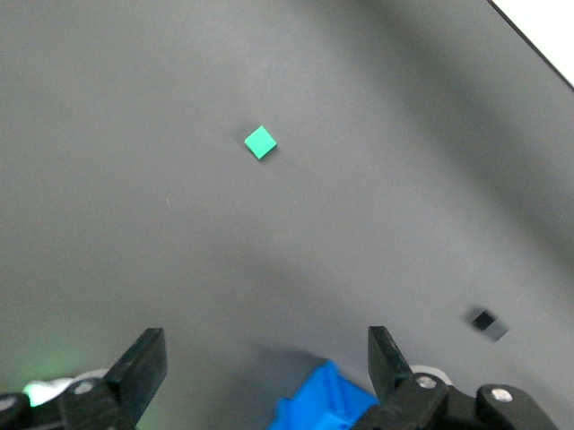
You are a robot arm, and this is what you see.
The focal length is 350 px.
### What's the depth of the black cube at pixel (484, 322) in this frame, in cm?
Its depth is about 63.0 cm.

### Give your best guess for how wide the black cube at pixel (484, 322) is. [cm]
That'd be about 3.9 cm.

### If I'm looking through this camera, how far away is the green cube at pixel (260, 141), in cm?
53.9 cm.

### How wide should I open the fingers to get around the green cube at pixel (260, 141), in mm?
It's about 42 mm across.

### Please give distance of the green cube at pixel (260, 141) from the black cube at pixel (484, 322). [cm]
About 51.4 cm, straight-line.

